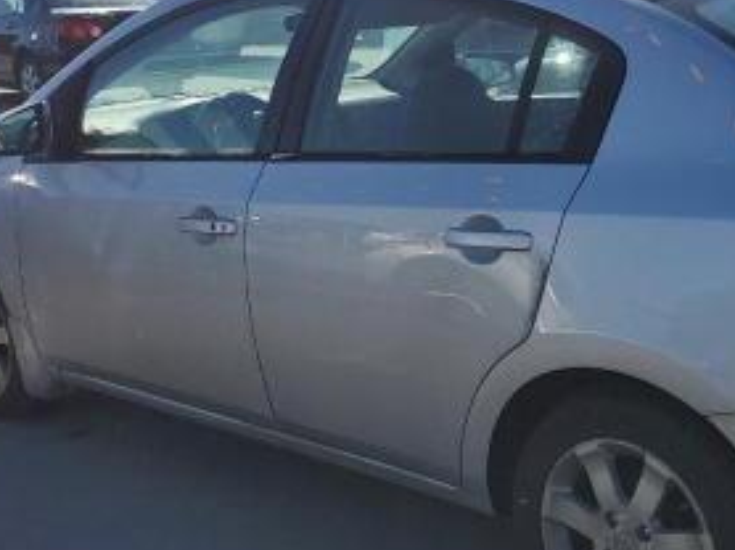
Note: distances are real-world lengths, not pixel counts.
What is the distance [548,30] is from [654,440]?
0.98m

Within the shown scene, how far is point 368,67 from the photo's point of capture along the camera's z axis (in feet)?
11.7

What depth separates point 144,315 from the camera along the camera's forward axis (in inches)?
162

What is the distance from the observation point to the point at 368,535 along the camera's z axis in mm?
3935

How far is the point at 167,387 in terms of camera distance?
4161 millimetres

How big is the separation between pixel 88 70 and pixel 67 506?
1.35 m

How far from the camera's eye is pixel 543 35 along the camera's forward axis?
3.13 m

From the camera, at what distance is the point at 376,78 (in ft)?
11.6

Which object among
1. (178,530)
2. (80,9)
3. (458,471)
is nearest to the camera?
(458,471)

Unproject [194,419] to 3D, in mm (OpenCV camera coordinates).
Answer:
(-508, 429, 4169)

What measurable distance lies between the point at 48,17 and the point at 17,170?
11101mm

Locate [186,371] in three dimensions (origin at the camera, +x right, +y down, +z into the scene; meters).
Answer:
(-0.51, 0.28, 4.04)

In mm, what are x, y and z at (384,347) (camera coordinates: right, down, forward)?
(44, 176, 3336)

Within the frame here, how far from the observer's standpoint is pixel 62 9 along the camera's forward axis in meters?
15.3

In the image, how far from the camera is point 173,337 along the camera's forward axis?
403 cm

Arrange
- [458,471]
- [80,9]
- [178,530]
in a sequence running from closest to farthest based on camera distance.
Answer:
[458,471] < [178,530] < [80,9]

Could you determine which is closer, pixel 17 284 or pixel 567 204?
pixel 567 204

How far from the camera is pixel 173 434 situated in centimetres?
487

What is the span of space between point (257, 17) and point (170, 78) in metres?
0.46

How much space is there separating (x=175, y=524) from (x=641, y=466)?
67.1 inches

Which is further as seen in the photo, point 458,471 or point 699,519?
point 458,471

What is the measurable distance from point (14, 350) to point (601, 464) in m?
2.56

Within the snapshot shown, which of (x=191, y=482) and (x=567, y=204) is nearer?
(x=567, y=204)
